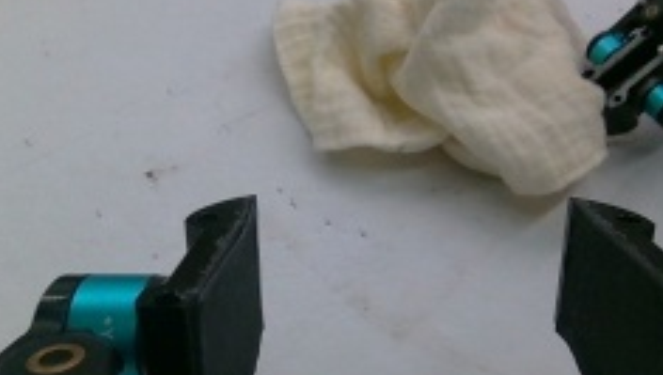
(1) Tell me the distance from the viewpoint to the point at (249, 218).
a. 0.062 m
b. 0.095 m
Solution: b. 0.095 m
(2) Checking: how far is the point at (218, 100) from my camera right now?
a. 0.167 m
b. 0.292 m
Solution: b. 0.292 m
(3) Can you tell how far the cloth at (461, 74) is from the camera?
a. 0.243 m
b. 0.115 m
Solution: a. 0.243 m
